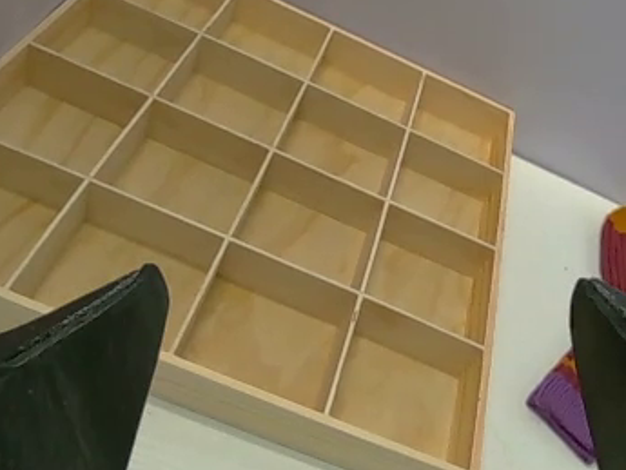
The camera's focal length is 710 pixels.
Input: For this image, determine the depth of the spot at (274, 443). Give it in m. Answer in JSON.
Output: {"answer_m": 0.507}
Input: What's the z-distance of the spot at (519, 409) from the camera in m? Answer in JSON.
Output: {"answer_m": 0.588}
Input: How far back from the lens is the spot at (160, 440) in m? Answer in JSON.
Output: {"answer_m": 0.486}
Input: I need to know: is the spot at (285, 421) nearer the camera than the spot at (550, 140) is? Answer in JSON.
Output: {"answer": true}
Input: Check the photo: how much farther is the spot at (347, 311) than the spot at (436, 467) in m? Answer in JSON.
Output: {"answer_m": 0.084}
